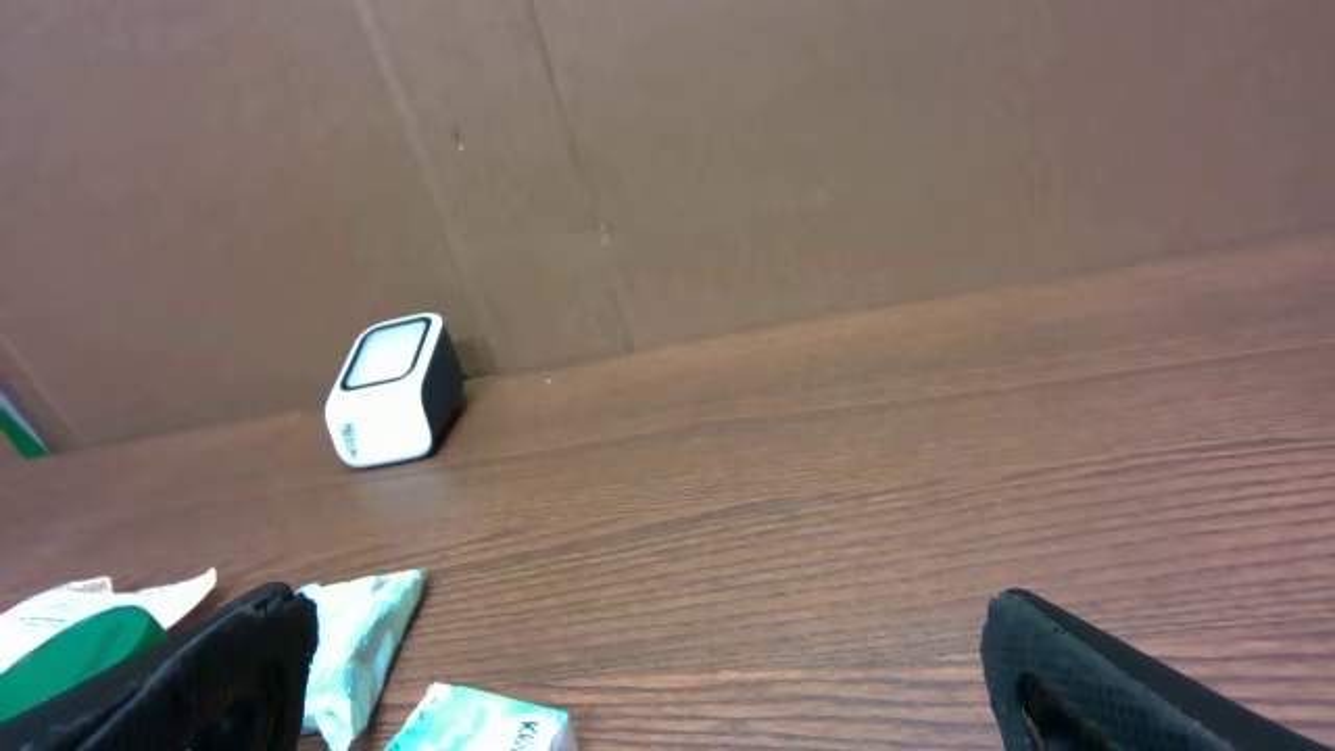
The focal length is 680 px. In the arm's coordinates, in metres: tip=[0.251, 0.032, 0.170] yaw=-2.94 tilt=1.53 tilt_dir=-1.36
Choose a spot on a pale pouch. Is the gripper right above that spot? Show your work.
Pale pouch: pixel (466, 718)
Spot straight below the gripper: below the image
Error right in the image: about -0.125 m
Error up in the image: about 0.114 m
Image right, in the arm's axes = (cos(yaw), sin(yaw)) = (cos(-2.94), sin(-2.94)) = (-0.980, -0.200)
Image up, in the arm's axes = (-sin(yaw), cos(yaw)) = (0.200, -0.980)
Move = error right * image right + error up * image up = -0.125 * (-0.980, -0.200) + 0.114 * (0.200, -0.980) = (0.145, -0.087) m
Goal = tip + move = (0.251, 0.032) + (0.145, -0.087) = (0.396, -0.055) m
Distance to move = sqrt(0.145^2 + (-0.087)^2) = 0.169 m
Lined up (within 0.02 m)? 0.169 >= 0.02, so no
